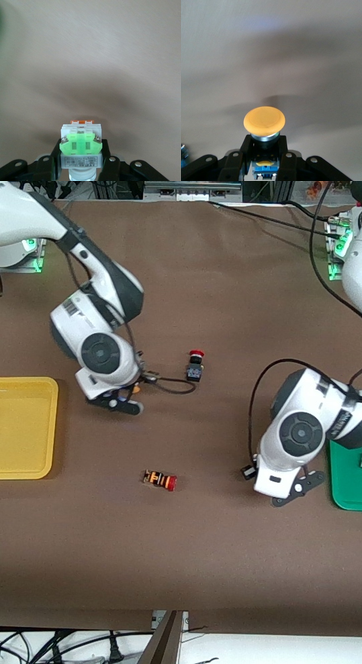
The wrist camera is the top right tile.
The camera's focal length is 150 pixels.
**Is the distance from the camera to the yellow button @ (264,121) smaller than the distance from the camera to the spot at (206,149)? (Y/N)**
Y

**Distance between the spot at (294,36) and the yellow button @ (264,121) please
Report lengths in cm. Leave out the unit.**
9.3

**The spot at (351,88) vs the spot at (239,149), which is nearer the lens?**
spot at (239,149)

**Range to the spot at (294,36), in cm? Leave out the unit.**
15.3

**Please compare the spot at (207,91) and the spot at (293,31) and say which is nearer to the camera.**
spot at (293,31)

